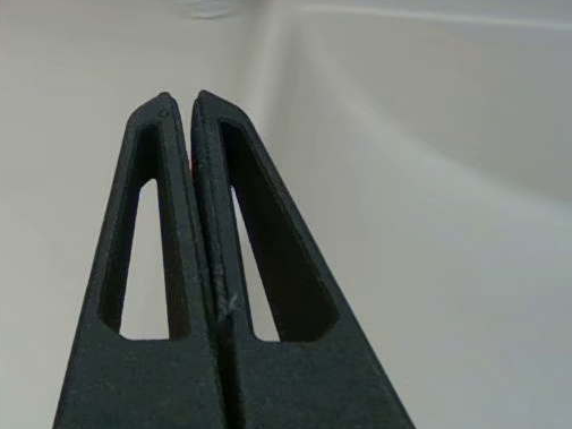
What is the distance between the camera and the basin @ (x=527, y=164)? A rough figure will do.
50 centimeters
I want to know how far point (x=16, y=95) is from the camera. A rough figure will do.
49 centimeters
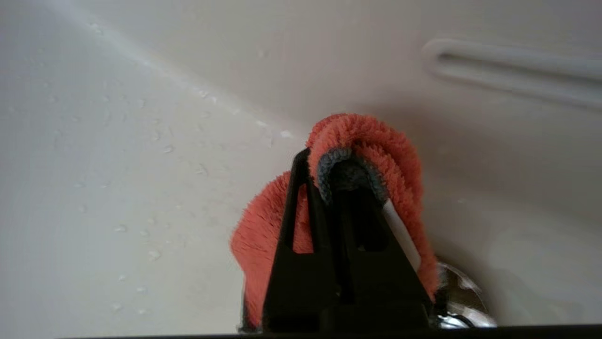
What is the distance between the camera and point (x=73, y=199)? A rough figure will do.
24 centimeters
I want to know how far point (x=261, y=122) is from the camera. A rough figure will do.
21 centimeters
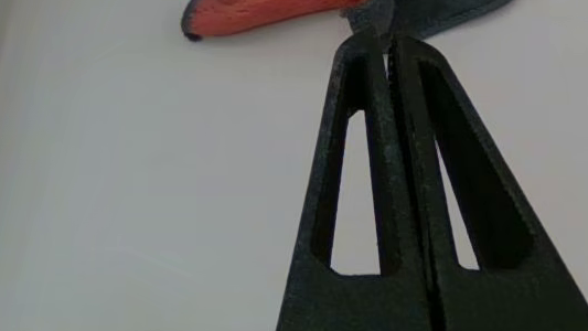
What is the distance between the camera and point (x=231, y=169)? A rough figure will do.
29 centimeters
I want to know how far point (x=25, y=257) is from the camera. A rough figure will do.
28 centimeters
